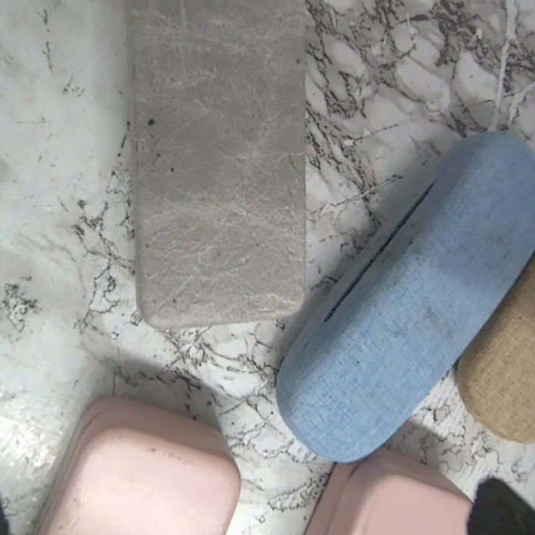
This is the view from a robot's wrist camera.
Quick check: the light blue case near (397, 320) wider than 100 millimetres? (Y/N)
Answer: N
